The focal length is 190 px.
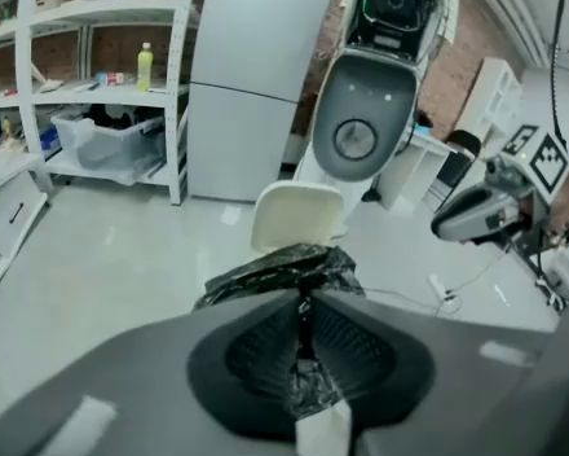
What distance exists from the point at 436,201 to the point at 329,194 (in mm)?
2395

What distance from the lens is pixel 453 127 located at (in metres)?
1.743

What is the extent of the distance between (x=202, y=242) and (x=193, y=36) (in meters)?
1.347

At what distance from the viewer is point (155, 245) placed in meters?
0.909

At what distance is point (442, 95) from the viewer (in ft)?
4.733

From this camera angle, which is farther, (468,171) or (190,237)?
(468,171)

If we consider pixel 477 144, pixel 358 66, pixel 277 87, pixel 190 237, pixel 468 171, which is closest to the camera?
pixel 358 66

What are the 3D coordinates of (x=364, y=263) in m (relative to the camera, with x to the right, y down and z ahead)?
(0.508, 0.240, 1.203)

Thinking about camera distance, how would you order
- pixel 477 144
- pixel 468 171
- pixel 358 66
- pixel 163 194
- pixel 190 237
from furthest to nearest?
pixel 468 171 → pixel 477 144 → pixel 163 194 → pixel 190 237 → pixel 358 66

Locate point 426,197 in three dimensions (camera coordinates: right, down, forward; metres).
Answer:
(1.815, -0.345, 2.115)

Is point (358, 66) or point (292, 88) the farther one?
point (292, 88)

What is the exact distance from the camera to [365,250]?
1283 mm

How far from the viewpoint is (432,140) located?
117.9 cm

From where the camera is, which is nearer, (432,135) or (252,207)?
(252,207)

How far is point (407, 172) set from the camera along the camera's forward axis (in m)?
1.457

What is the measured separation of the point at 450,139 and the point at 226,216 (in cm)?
262.2

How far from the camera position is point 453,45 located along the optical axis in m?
1.038

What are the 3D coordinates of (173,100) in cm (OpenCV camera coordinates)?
(-51.0, -55.0, 70.2)

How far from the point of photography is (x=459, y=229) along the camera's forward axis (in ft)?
0.607

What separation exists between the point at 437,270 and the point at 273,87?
171.2 centimetres

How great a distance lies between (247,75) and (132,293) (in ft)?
3.570

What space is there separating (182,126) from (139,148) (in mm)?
262

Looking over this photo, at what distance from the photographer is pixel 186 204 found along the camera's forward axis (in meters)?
1.140
